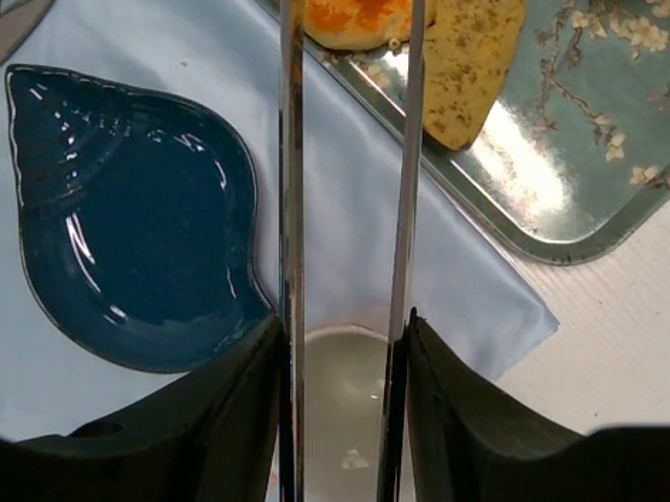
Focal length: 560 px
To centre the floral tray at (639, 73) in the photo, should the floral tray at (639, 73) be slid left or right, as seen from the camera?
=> Left.
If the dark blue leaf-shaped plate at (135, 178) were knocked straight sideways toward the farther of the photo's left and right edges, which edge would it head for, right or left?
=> Right.
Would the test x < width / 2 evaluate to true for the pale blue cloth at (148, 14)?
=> Yes.
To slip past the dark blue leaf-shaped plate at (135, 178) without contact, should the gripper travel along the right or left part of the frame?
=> Right.
